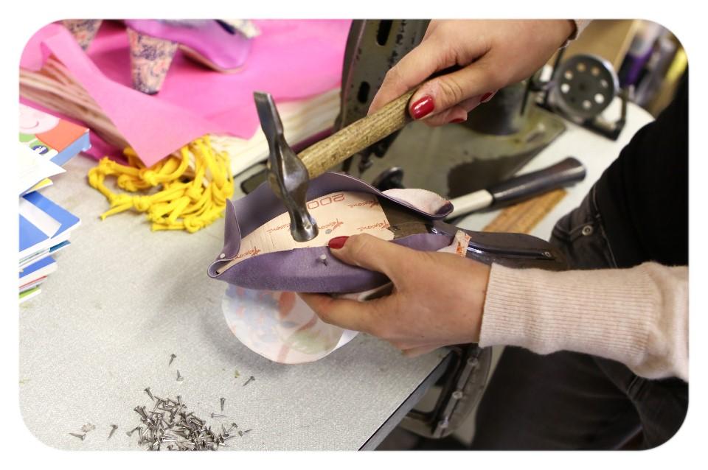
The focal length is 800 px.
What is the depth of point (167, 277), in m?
0.784
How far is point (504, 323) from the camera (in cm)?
63.7
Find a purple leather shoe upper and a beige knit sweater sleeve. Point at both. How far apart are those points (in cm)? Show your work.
Purple leather shoe upper: pixel (307, 258), depth ≈ 68.8 cm
Beige knit sweater sleeve: pixel (594, 314), depth ≈ 62.8 cm
Difference across the image ≈ 23.2 cm
Depth difference = 68.8 − 62.8 = 6.0 cm
Distance = √(difference across the image² + depth difference²) = √(23.2² + 6.0²) = 24.0 cm
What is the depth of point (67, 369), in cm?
71.2
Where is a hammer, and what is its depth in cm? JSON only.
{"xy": [318, 155], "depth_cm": 65.1}
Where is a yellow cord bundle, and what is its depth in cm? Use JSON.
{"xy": [178, 183], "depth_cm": 86.6}
